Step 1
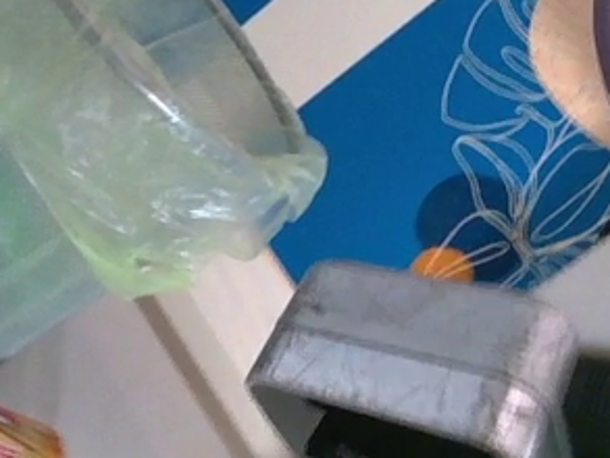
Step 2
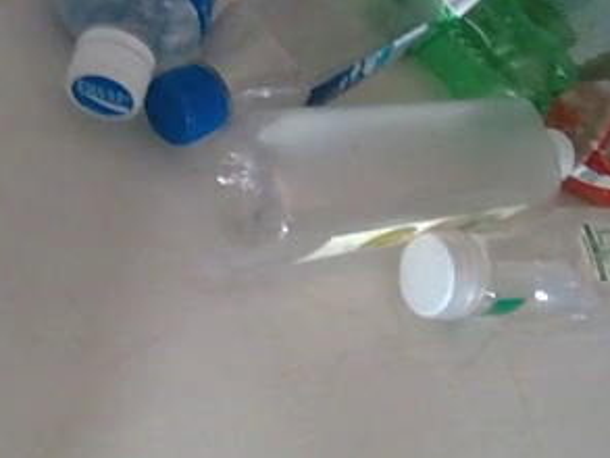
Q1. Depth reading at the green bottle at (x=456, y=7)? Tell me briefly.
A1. I'd say 42.0 cm.

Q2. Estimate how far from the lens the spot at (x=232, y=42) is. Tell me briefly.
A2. Looks like 34.2 cm.

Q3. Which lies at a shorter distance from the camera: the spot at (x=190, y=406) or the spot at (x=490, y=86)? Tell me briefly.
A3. The spot at (x=190, y=406) is nearer the lens.

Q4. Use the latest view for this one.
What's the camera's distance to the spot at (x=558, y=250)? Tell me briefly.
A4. About 38.4 cm.

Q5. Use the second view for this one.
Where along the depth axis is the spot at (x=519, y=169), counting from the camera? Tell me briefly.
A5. The depth is 39.0 cm.

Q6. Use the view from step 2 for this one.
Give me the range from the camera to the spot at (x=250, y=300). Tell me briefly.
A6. Roughly 35.0 cm from the viewpoint.

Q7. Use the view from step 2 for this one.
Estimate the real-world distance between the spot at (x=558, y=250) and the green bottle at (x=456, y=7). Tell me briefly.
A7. 13.4 cm or so.

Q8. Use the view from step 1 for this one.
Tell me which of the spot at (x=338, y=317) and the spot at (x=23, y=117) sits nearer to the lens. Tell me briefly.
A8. That would be the spot at (x=338, y=317).

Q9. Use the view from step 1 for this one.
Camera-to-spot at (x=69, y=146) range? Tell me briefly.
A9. It's roughly 37.0 cm from the lens.

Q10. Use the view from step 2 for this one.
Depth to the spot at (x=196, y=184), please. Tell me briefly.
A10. About 35.7 cm.

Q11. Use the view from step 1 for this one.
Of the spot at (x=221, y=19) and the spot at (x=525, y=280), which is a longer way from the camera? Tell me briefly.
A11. The spot at (x=525, y=280) lies farther out.

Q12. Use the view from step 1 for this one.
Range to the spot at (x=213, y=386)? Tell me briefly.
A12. I'd estimate 88.9 cm.

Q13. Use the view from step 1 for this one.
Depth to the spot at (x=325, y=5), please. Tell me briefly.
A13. 84.5 cm or so.

